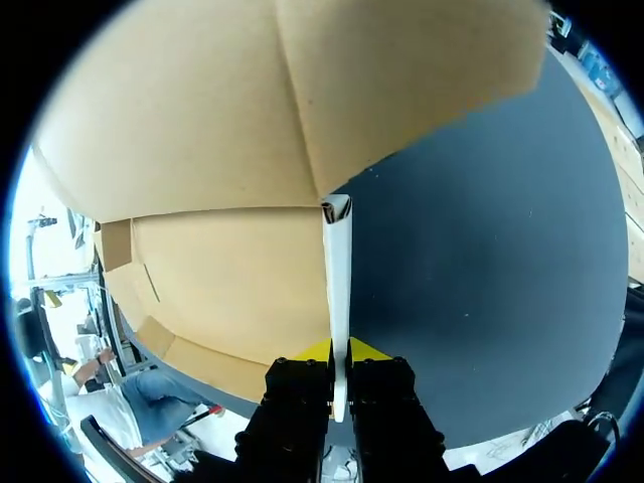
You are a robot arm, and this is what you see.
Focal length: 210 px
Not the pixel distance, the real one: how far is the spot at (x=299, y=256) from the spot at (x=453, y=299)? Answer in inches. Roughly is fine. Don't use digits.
Five inches

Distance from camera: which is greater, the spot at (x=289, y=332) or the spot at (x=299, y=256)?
The spot at (x=289, y=332)

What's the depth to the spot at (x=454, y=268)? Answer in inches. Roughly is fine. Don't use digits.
Six inches

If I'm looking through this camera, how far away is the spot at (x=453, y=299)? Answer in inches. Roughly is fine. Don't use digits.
Six inches

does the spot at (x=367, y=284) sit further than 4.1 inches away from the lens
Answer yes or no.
Yes

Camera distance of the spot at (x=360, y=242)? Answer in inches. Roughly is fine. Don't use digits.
Seven inches

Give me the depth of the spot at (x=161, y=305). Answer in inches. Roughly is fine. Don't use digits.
Six inches

